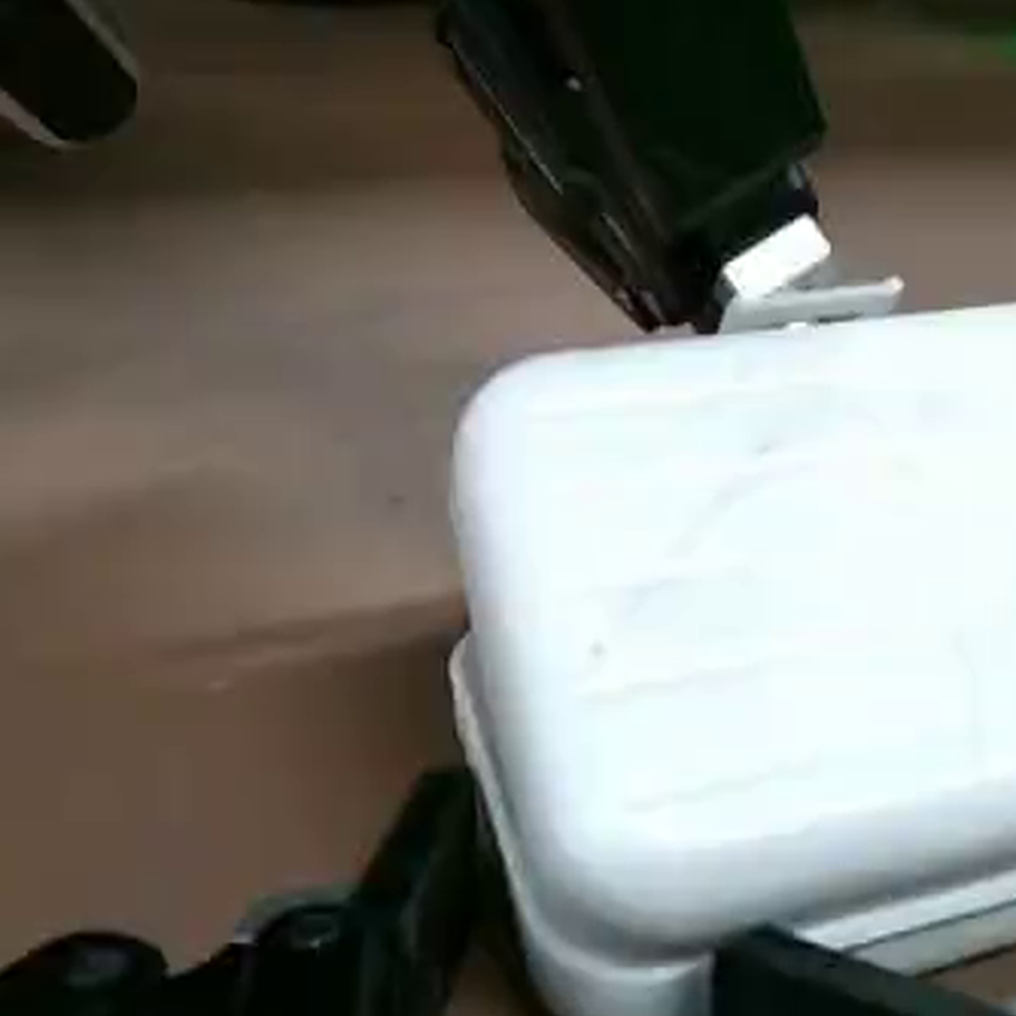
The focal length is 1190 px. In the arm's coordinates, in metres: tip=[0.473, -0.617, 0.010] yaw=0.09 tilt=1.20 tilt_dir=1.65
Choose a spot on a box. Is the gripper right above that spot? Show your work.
Box: at (917, 619)
Spot straight below the gripper: (615, 831)
Error right in the picture ≈ 0.036 m
Error up in the picture ≈ 0.000 m
Picture right, in the arm's axes = (cos(yaw), sin(yaw)) = (cos(0.09), sin(0.09)) = (0.996, 0.090)
Picture up, in the arm's axes = (-sin(yaw), cos(yaw)) = (-0.090, 0.996)
Move = error right * picture right + error up * picture up = 0.036 * (0.996, 0.090) + 0.000 * (-0.090, 0.996) = (0.036, 0.003) m
Goal = tip + move = (0.473, -0.617) + (0.036, 0.003) = (0.509, -0.614) m
Distance to move = sqrt(0.036^2 + 0.003^2) = 0.036 m
Lined up (within 0.02 m)? 0.036 >= 0.02, so no
